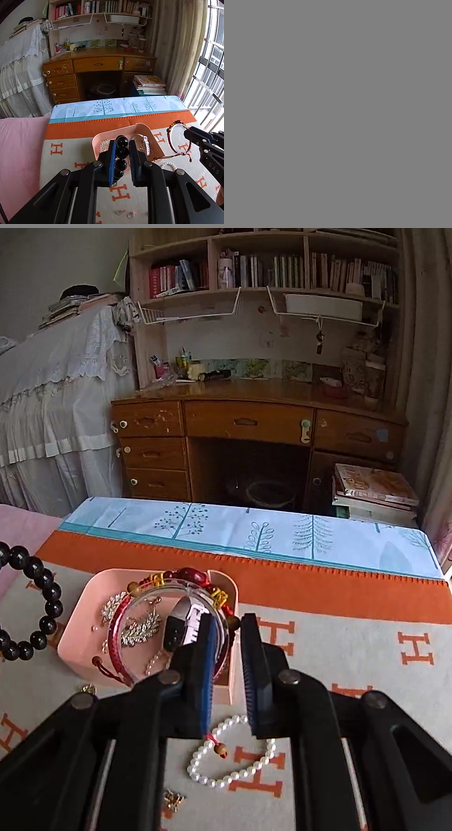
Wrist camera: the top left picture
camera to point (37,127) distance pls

Roughly 0.507 metres from the viewpoint.

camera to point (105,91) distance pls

Roughly 1.282 metres from the viewpoint.

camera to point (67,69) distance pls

Roughly 0.922 metres from the viewpoint.

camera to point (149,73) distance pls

Roughly 1.025 metres from the viewpoint.

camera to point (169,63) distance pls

Roughly 0.787 metres from the viewpoint.

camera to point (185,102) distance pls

Roughly 0.920 metres from the viewpoint.

